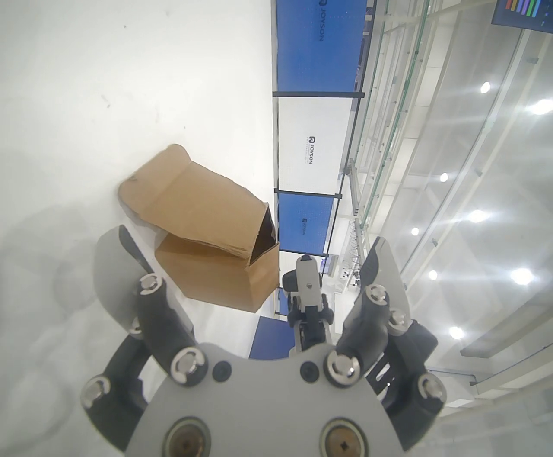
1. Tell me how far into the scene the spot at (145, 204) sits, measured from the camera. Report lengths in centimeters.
around 14.3 cm
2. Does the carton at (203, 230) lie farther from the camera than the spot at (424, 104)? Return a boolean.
false
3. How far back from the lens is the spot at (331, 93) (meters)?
around 2.543 m
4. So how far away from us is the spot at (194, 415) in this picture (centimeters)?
around 4.9 cm
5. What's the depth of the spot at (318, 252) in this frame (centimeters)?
around 445.0 cm
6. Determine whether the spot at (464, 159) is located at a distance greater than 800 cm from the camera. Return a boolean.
false
